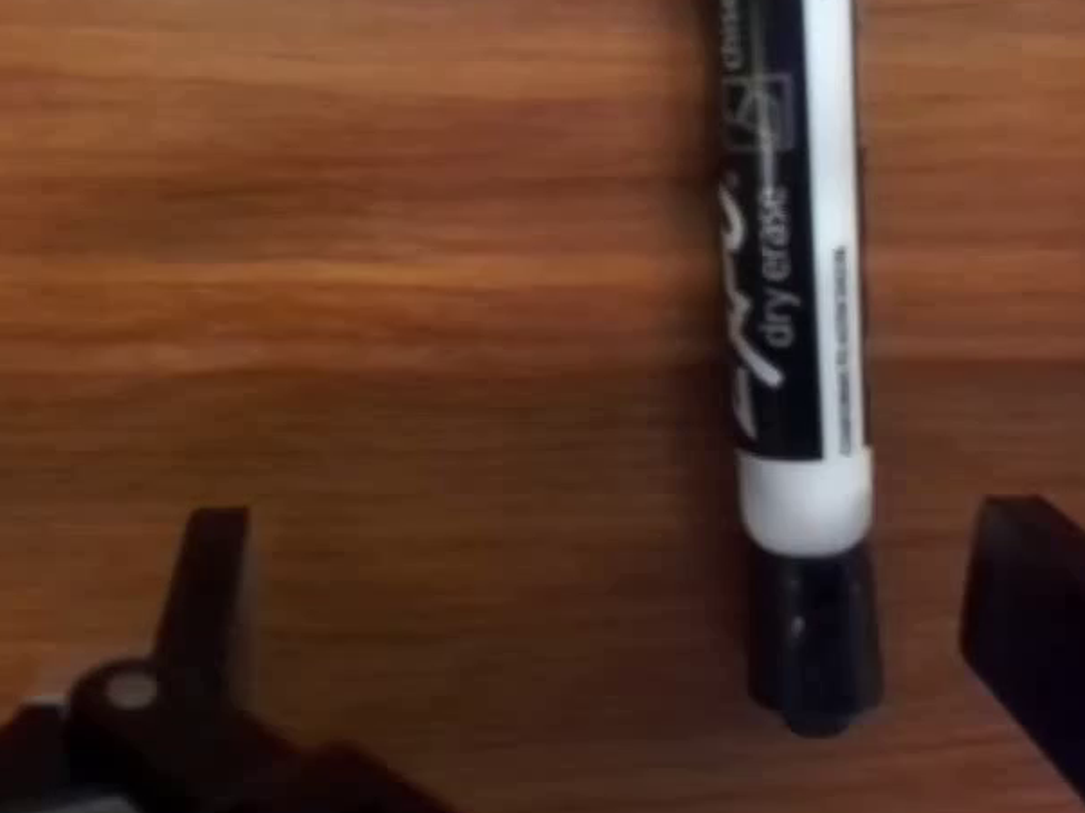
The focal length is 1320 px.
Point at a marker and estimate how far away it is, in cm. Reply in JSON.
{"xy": [795, 267], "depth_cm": 15.9}
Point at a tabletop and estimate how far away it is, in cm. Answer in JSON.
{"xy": [316, 193], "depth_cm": 17.5}
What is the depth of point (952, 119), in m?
0.17
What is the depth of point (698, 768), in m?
0.20
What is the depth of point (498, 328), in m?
0.18
